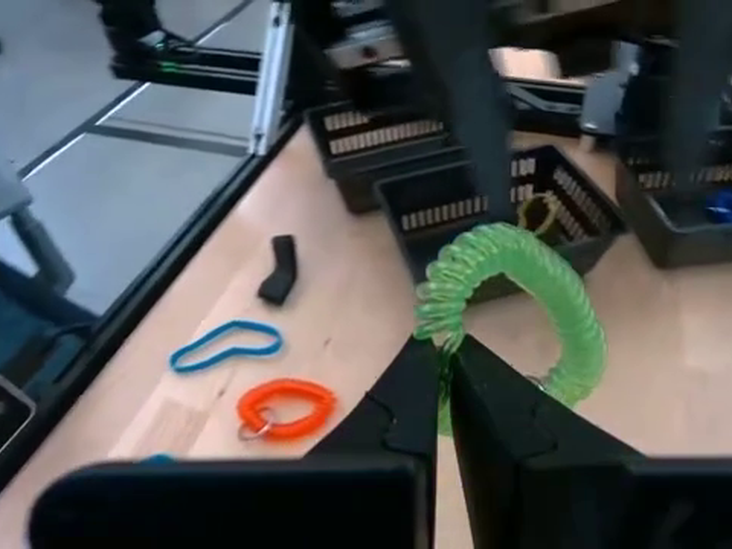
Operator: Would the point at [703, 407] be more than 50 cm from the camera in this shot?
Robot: no
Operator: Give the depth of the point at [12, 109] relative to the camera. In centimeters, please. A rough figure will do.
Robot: approximately 242 cm
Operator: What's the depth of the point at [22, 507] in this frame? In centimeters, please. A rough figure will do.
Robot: approximately 30 cm
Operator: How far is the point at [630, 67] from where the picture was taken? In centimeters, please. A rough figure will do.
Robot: approximately 45 cm
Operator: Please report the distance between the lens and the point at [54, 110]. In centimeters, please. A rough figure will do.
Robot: approximately 238 cm
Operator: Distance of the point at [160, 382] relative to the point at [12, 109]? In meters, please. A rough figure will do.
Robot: approximately 2.71 m
